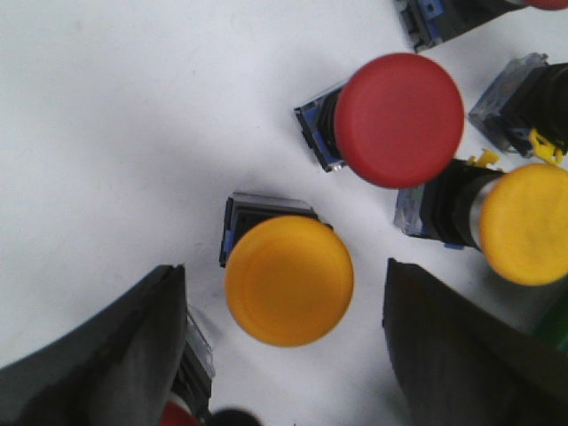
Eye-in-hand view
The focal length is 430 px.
Input: When the yellow button located at (288,279) and the red button located at (399,119) are slid together sideways, which edge of the yellow button located at (288,279) makes contact, left or right?
(A) right
(B) left
Output: A
Input: Is the yellow button located at (288,279) the wrong answer to 'which is more to the left in this image, the yellow button located at (288,279) or the red button located at (399,119)?'
(A) no
(B) yes
Output: A
